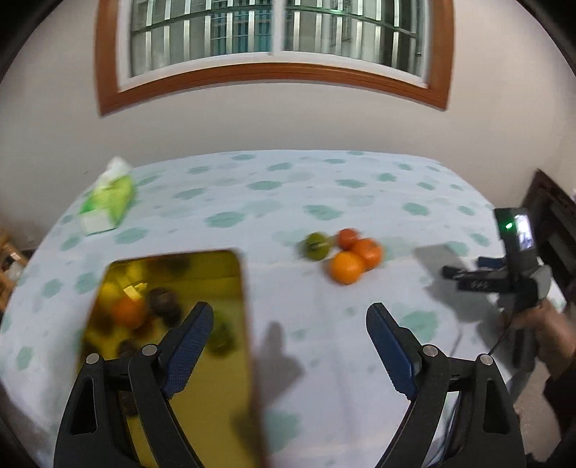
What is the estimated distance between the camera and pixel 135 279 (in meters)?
0.23

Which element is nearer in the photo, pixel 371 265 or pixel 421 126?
pixel 371 265

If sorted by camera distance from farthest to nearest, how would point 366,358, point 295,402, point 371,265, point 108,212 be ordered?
point 108,212
point 371,265
point 366,358
point 295,402

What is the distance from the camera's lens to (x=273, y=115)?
71.3cm

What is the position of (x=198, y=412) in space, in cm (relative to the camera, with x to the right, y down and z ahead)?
(-8.2, 15.2, 14.4)

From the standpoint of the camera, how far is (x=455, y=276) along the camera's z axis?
0.22 m

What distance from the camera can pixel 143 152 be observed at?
715mm

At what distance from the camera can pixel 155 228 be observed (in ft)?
1.09

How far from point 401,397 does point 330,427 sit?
0.07m

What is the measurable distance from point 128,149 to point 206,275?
853 millimetres

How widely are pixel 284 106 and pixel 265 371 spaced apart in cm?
80.6

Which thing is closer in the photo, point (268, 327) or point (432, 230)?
point (268, 327)

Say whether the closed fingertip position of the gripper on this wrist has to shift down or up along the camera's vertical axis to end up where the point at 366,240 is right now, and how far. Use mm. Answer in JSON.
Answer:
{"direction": "up", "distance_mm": 39}

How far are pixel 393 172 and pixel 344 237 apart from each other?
0.38 metres

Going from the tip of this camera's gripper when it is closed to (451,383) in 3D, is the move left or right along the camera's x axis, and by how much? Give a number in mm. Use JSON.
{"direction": "right", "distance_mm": 63}

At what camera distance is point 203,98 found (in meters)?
0.64

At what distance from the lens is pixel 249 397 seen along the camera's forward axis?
16.2 cm

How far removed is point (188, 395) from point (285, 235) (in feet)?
0.81

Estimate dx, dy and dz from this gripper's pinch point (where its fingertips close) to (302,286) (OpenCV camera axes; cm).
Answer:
(1.7, 1.5, 13.0)

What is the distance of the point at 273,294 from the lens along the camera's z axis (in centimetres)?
25.1

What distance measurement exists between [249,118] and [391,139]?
587mm

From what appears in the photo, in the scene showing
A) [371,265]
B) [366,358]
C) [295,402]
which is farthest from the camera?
[371,265]

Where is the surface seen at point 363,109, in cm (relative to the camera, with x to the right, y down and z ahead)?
(29.2, -52.5, 71.9)

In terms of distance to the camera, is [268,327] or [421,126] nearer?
[268,327]

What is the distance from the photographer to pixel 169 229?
13.11 inches

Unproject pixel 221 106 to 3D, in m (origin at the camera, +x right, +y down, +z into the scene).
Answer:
(-0.247, -0.500, 0.666)

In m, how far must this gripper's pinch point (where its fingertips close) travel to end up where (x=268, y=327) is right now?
0.10
